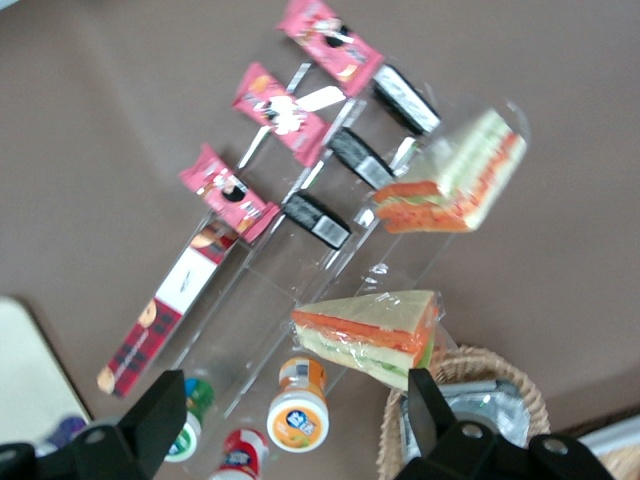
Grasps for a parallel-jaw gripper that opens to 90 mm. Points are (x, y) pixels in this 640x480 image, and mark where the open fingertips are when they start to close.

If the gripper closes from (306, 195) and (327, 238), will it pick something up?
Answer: No

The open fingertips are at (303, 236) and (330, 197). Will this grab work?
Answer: Yes

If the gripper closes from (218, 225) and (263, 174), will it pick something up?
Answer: Yes

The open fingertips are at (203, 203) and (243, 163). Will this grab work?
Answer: Yes

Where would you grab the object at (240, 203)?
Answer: [[213, 219], [252, 163]]

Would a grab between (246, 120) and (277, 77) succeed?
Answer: Yes

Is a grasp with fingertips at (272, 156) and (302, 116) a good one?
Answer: No

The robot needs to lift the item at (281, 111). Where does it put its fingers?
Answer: [[267, 138], [302, 93]]

